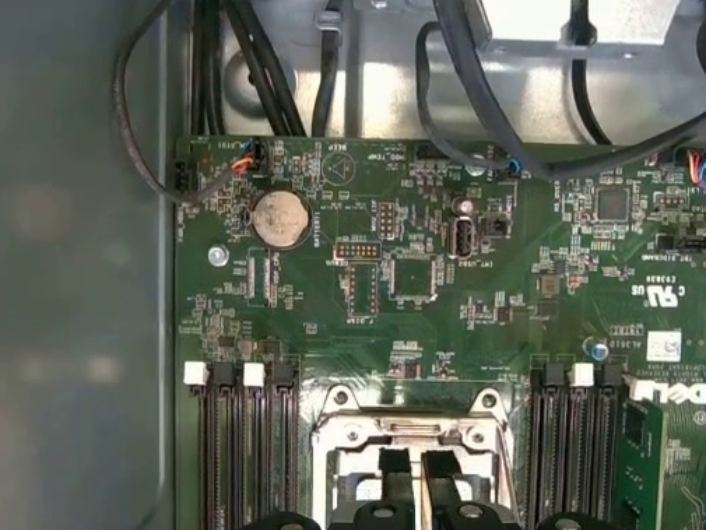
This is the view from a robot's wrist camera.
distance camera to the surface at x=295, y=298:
21.1 centimeters.
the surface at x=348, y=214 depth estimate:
20.8 centimeters.
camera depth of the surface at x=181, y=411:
21.5 centimeters.
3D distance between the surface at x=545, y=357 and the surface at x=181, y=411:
14.1 centimeters.
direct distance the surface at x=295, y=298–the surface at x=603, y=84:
14.8 centimeters.
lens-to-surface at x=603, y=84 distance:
21.4 centimeters.
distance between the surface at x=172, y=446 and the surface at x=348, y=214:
11.2 centimeters.
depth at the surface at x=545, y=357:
20.8 centimeters.
